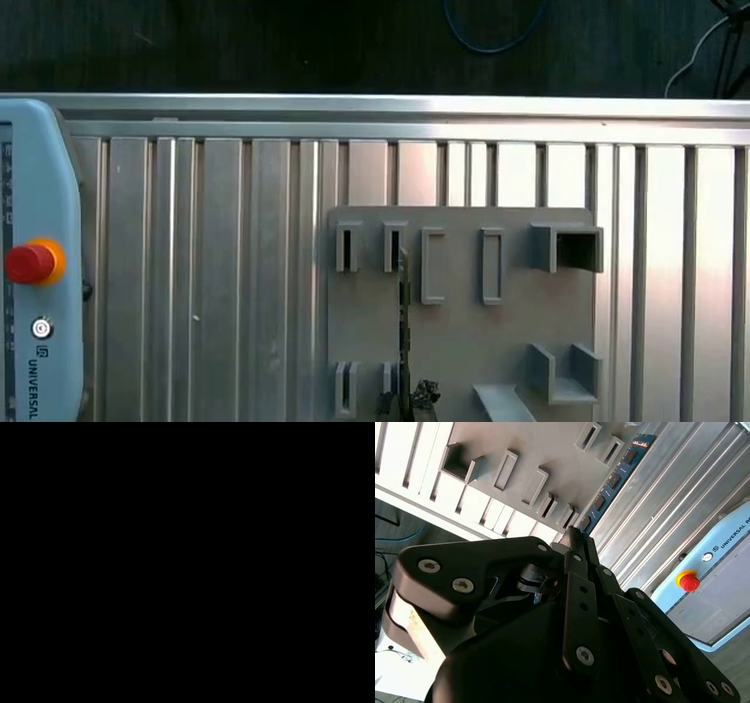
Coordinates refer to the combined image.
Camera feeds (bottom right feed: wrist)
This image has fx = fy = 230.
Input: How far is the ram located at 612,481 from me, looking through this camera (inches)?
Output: The camera sees the ram located at 612,481 at a depth of 6.3 inches.
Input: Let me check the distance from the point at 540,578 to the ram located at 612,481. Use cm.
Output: From the point at 540,578 to the ram located at 612,481 it is 9.0 centimetres.
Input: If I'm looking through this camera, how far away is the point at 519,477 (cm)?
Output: From the viewpoint of this photo, the point at 519,477 is 33.2 centimetres away.
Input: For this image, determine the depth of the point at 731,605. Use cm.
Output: The range from the camera to the point at 731,605 is 44.4 centimetres.
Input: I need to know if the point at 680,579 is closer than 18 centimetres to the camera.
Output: no
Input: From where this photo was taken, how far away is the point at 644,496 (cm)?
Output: Measured from the camera, the point at 644,496 is 35.9 centimetres away.
